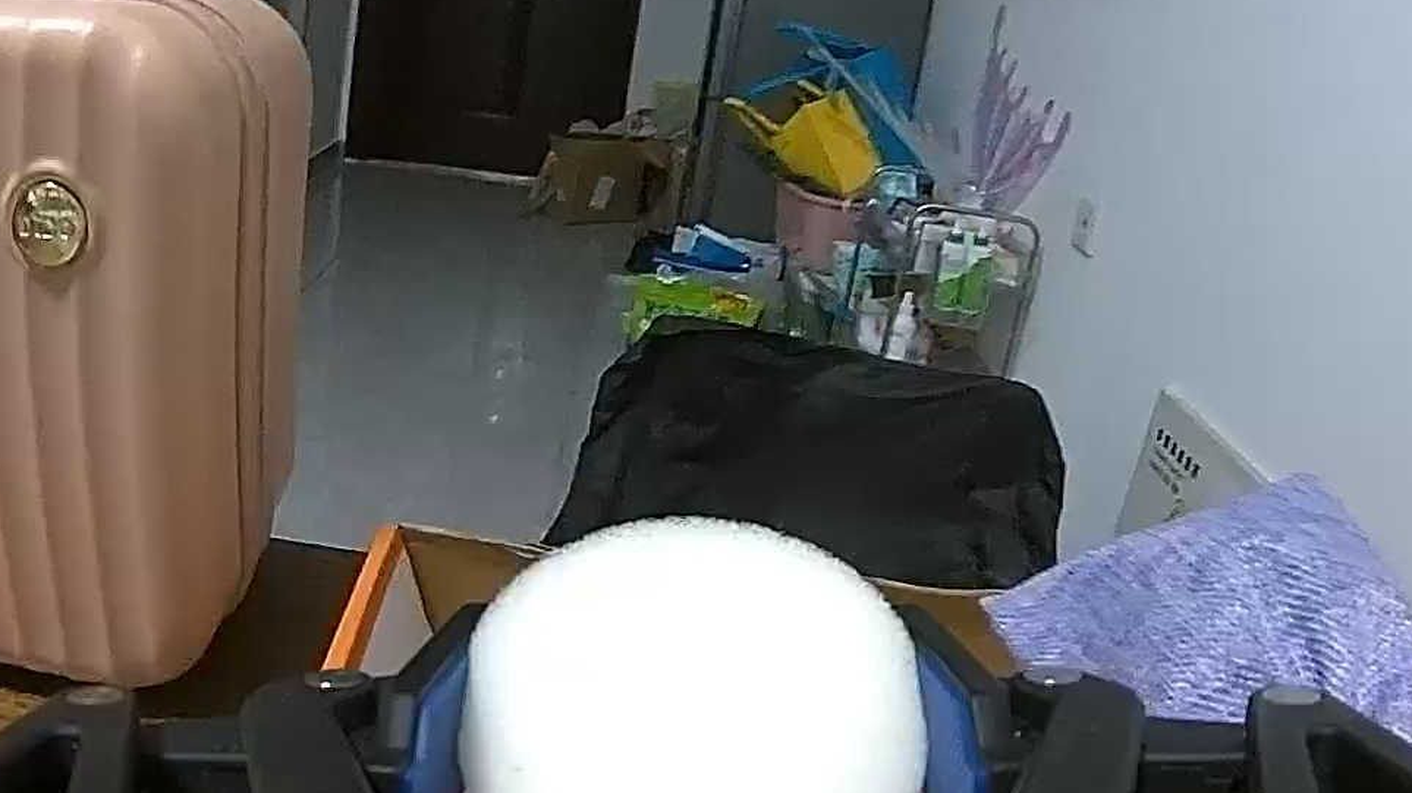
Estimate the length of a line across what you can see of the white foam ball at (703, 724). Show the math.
True size ≈ 5.0 cm
Edge pixels: (462, 724), (924, 724)
Size in pixels = 924 - 462 = 462 px
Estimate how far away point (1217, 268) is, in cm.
131.3
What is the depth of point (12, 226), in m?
0.266
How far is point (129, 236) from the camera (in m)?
0.272
